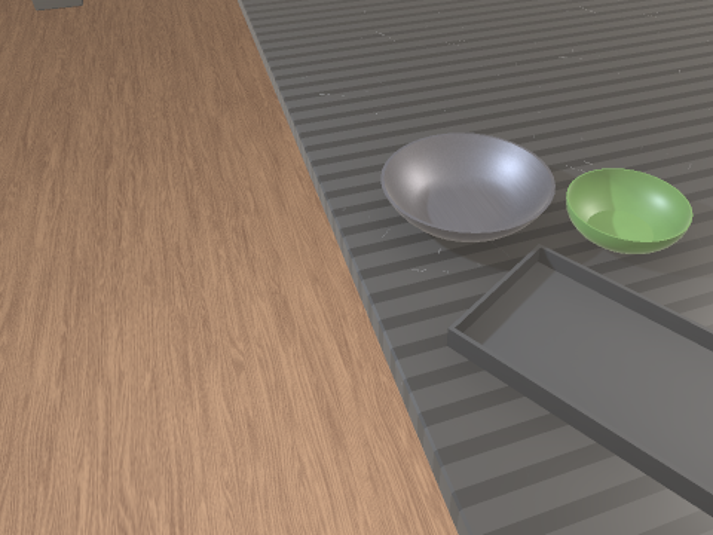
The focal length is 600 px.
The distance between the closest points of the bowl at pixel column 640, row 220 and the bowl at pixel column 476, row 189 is 1.2 cm.
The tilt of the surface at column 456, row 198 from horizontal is 0°.
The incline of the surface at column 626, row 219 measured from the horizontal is 2°.
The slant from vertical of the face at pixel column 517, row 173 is 41°.
